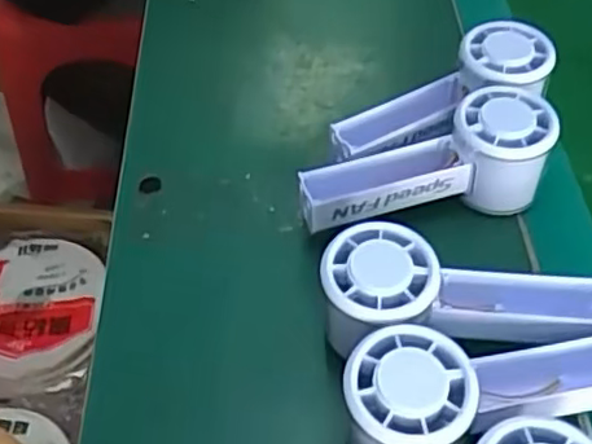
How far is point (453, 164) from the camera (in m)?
0.44
